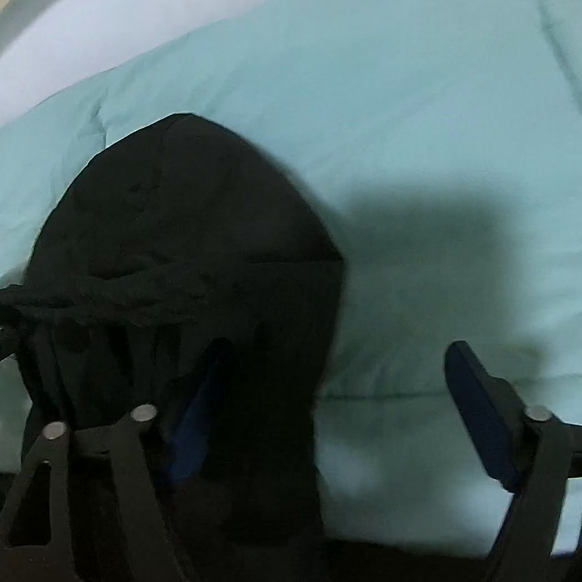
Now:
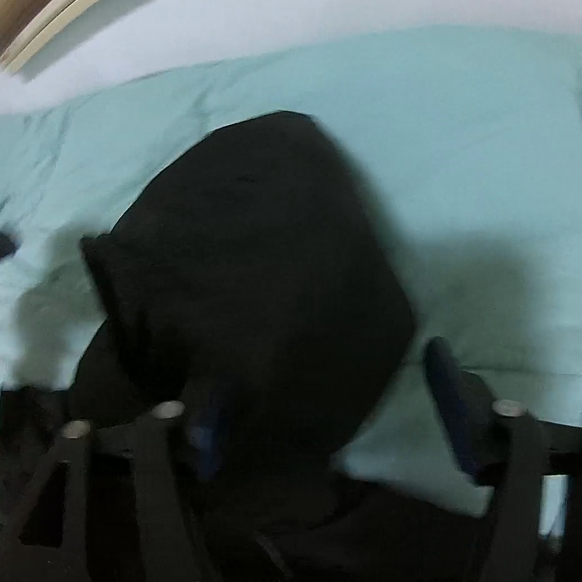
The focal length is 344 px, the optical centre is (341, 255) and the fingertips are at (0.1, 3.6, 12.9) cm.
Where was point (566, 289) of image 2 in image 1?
[571, 263]
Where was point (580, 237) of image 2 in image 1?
[578, 199]
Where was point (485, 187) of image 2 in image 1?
[450, 153]
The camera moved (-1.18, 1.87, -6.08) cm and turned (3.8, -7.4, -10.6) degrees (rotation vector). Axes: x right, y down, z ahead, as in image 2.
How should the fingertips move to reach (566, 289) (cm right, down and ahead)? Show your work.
Same point in image 1: (571, 263)
Lens distortion: significant, but it mostly cancels in the depth
Without the rotation = (571, 263) rotated by (-3.8, 7.4, 10.6) degrees = (635, 339)
Parallax in x = 635 - 566 = 69 px
Pixels from centre = 635 - 341 = 294 px
Depth = (focal length * move right - pixels from centre * move ahead) / parallax = (344 * (-1.18) - 294 * (-6.08)) / 69 = (-405.92 - (-1787.52)) / 69 = 1381.6 / 69 = 20.0 cm
Right of the camera ~ 15.6 cm
Down from the camera ~ 2.4 cm
From the fingertips = (right, down, depth) - fingertips = (15.6, 2.4, 20.0) - (0.1, 3.6, 12.9) = (15.5, -1.2, 7.1) cm
Between the fingers? no
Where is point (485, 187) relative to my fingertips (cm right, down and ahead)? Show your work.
Same point in image 1: (450, 153)
Lens distortion: too large to triangulate
Depth by eye ~ 24.7 cm
Right of the camera ~ 11.2 cm
Down from the camera ~ -5.2 cm
From the fingertips = (right, down, depth) - fingertips = (11.2, -5.2, 24.7) - (0.1, 3.6, 12.9) = (11.1, -8.8, 11.8) cm
Between the fingers? no
